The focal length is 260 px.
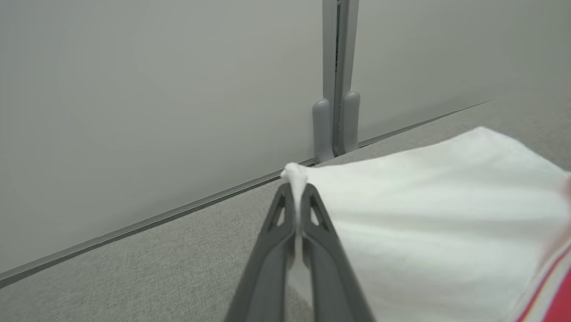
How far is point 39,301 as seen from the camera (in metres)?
0.194

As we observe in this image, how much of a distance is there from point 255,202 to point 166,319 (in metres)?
0.107

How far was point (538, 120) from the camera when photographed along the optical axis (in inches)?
10.71

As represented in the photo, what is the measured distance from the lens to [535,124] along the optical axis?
267 mm

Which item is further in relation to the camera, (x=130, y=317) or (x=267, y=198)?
(x=267, y=198)

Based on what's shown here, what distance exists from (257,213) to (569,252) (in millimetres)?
236

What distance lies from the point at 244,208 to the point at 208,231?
0.035 m

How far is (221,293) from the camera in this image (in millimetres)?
177

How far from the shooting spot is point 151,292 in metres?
0.185

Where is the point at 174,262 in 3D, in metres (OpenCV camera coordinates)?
(-0.084, 0.078, 0.201)

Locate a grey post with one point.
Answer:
(335, 75)

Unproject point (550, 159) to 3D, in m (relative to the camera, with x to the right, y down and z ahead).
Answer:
(0.250, -0.002, 0.223)

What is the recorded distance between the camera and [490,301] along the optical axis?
147 mm

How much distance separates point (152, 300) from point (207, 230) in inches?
2.41

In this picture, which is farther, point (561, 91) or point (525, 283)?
point (561, 91)

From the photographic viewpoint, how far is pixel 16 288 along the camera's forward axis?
0.681 ft

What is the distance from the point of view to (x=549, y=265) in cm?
15.9

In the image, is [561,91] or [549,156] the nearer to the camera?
[549,156]
